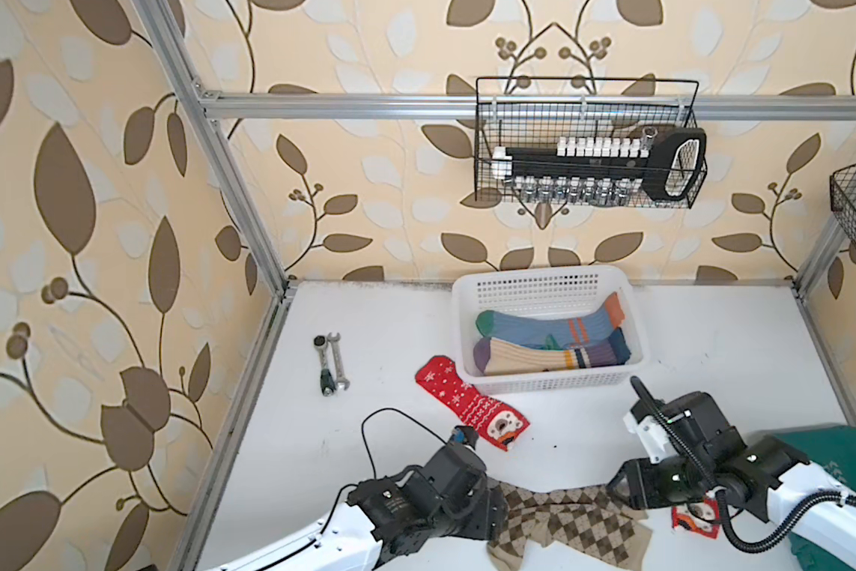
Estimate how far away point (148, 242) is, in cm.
84.2
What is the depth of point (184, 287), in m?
0.921
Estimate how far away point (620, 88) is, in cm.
92.8
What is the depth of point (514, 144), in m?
0.978
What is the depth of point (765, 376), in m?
1.079
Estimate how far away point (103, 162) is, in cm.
75.4
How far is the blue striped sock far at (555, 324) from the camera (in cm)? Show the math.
True size ~ 28.1 cm
Opposite edges: (485, 334), (625, 314)
Size in pixels = sqrt((625 - 485)**2 + (334 - 314)**2) = 141 px
Focal length ~ 550 px
Depth = focal length * true size / size in pixels = 550 * 28.1 / 141 = 109.6 cm
